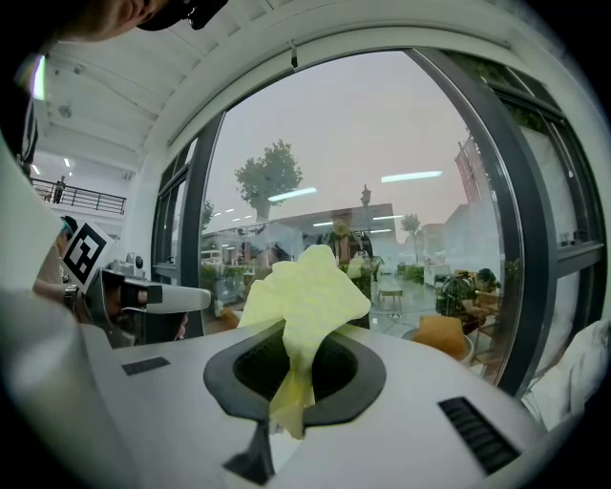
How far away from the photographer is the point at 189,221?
775 mm

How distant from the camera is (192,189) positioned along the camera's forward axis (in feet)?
2.594

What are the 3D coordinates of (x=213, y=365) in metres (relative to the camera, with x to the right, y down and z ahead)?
(-0.047, 0.063, 0.054)

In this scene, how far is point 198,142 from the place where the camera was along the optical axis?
79.4 centimetres

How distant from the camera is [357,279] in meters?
0.531

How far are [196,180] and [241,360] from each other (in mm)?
1152

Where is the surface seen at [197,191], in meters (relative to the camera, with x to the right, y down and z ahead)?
(-0.733, -0.363, 0.821)

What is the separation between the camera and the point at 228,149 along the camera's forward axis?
87.5cm

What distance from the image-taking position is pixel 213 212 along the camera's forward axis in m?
0.860

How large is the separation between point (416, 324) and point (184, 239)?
1244 millimetres

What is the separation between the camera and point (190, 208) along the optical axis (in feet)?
2.564

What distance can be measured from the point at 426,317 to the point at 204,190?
1409mm

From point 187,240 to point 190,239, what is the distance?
2.1cm

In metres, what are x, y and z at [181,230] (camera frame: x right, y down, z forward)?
(-0.746, -0.084, 0.722)

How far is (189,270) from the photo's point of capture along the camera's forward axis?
750 mm

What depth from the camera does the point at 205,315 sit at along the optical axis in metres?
0.794

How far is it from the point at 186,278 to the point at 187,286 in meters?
0.048
